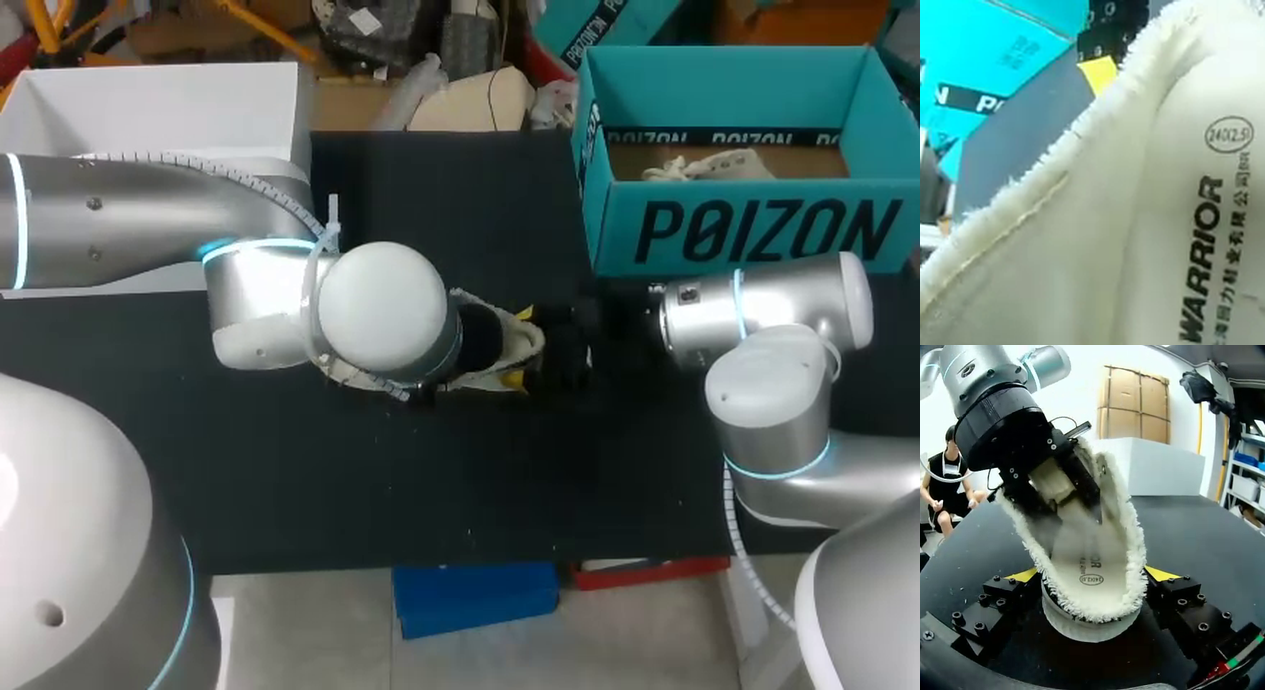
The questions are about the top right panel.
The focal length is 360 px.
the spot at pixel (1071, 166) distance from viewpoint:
10.8cm
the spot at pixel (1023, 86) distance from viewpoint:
29.8cm
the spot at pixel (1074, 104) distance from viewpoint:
21.7cm
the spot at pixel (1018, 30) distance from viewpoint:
25.5cm
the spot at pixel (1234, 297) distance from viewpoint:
8.9cm
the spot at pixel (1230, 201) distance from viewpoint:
9.9cm
